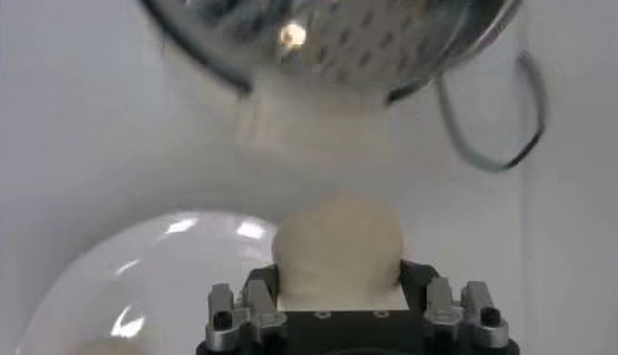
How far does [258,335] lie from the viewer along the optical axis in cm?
15.0

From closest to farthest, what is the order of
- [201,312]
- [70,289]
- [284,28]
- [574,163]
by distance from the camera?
1. [284,28]
2. [70,289]
3. [201,312]
4. [574,163]

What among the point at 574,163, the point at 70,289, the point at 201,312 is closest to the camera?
the point at 70,289

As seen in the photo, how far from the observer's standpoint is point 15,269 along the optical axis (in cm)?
37.9

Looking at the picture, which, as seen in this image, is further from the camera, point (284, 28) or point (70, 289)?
point (70, 289)

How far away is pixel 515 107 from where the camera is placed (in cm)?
52.2

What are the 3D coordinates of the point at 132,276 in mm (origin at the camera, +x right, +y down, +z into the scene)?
(-168, 95, 391)

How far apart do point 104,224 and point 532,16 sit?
0.58m

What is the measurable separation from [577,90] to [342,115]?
469mm

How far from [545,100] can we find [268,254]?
16.55 inches

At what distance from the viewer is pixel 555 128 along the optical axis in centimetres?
53.6

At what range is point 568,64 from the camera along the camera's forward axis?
21.56 inches

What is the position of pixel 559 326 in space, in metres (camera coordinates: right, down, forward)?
(0.331, 0.196, 0.519)

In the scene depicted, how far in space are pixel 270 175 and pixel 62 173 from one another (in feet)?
0.66

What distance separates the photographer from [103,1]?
16.20 inches

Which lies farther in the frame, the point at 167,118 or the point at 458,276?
the point at 458,276

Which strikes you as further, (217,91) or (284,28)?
(217,91)

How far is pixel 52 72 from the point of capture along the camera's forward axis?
0.40 meters

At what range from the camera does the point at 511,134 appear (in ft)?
1.70

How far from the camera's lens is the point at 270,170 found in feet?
1.45

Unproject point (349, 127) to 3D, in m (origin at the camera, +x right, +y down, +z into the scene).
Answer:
(0.026, -0.031, 0.256)

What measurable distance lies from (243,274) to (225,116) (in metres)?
0.17

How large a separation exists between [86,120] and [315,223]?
29.1cm
